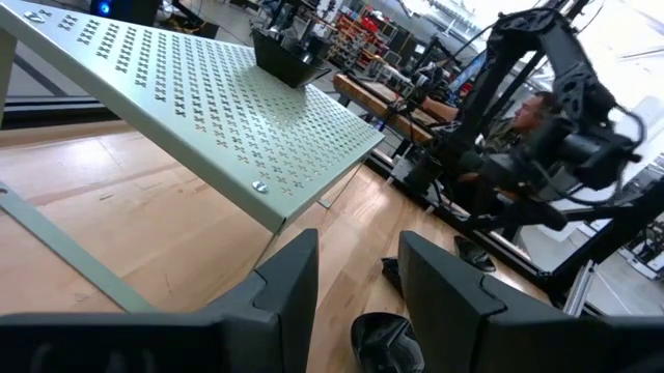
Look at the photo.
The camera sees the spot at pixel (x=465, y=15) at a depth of 370.8 centimetres.
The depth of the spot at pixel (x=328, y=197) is 56.8 centimetres.
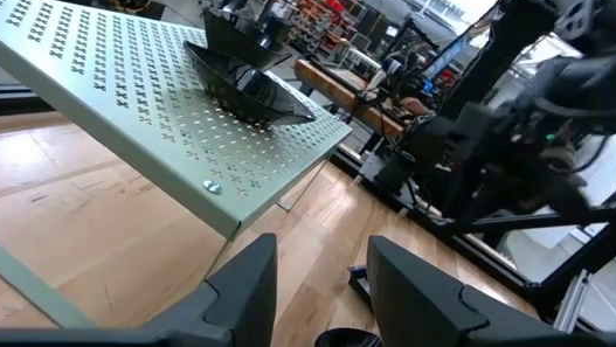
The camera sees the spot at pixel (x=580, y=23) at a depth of 38.4 centimetres.
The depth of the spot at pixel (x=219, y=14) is 38.6 centimetres.
